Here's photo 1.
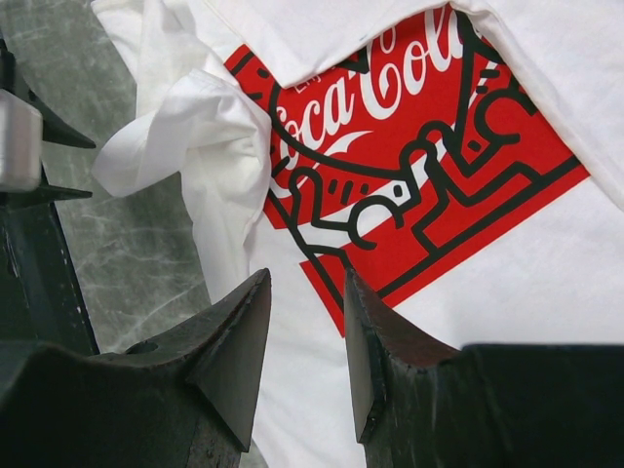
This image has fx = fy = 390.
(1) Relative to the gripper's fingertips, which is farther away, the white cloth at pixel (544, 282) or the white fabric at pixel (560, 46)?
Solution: the white fabric
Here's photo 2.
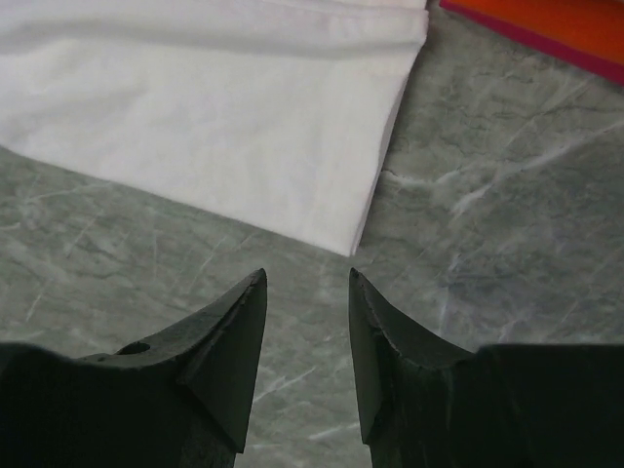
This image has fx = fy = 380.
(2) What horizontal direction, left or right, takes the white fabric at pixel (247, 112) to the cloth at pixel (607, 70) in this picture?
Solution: right
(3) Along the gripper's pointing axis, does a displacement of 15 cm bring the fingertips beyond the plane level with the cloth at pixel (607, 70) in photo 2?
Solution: yes
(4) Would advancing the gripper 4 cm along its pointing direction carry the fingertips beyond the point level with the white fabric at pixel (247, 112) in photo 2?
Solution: no
